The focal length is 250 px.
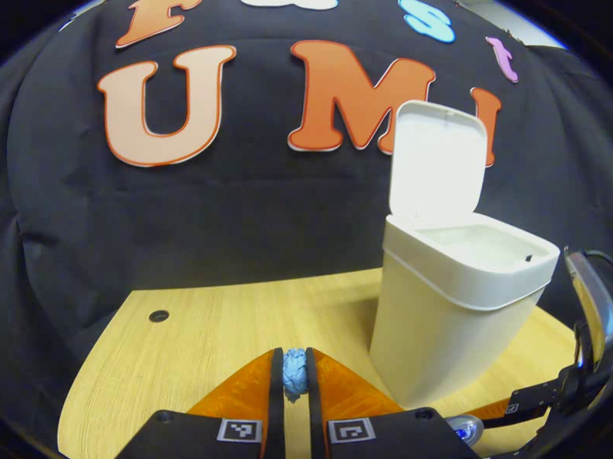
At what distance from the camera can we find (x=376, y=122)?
0.39m

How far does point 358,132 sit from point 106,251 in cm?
55.8

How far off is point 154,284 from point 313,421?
1.681 ft

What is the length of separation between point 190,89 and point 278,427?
456 mm

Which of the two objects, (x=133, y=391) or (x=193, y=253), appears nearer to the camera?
(x=133, y=391)

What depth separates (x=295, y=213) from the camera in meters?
0.45

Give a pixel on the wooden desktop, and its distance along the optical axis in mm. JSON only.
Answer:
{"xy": [199, 334], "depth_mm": 353}

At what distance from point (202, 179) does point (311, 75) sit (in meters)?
0.27

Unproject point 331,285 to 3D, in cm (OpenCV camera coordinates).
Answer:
(5.4, 13.0, 49.5)

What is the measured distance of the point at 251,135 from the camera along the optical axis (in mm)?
370

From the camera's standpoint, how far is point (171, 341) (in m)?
0.33

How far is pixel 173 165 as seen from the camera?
0.36m

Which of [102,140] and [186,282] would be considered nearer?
[102,140]

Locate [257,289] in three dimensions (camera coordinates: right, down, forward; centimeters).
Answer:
(-9.8, 13.8, 48.2)

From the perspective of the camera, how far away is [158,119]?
0.32 meters

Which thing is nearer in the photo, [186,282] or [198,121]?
[198,121]

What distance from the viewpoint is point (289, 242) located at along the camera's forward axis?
0.47 meters

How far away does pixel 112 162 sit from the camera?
322 mm
